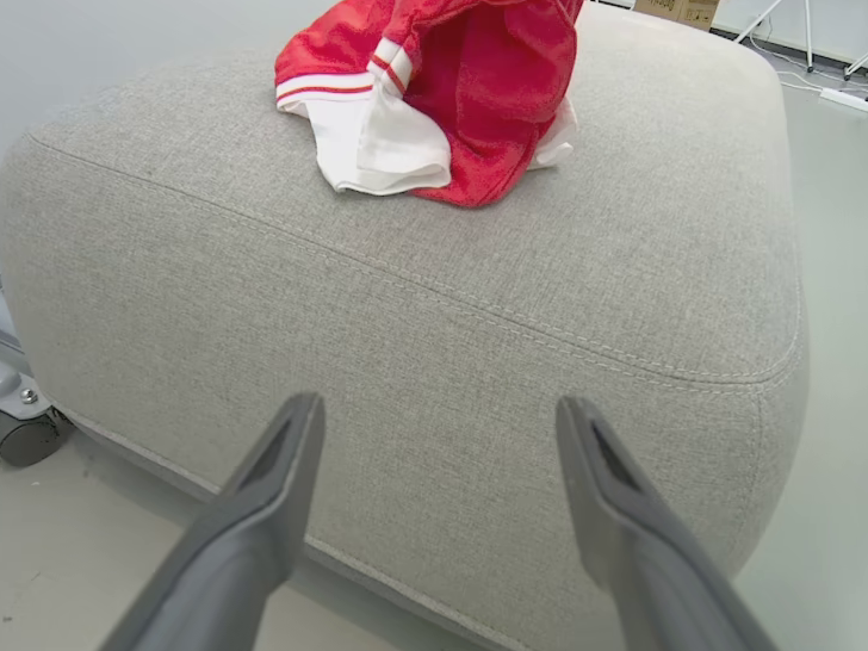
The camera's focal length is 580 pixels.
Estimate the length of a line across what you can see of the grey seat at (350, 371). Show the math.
True size ≈ 52.3 cm
Edges: (62, 410), (804, 311)
Apparent size = √((804 − 62)² + (410 − 311)²) = 749 px
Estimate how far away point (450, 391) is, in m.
0.296
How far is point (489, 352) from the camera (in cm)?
29.0
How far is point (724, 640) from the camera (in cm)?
6.3
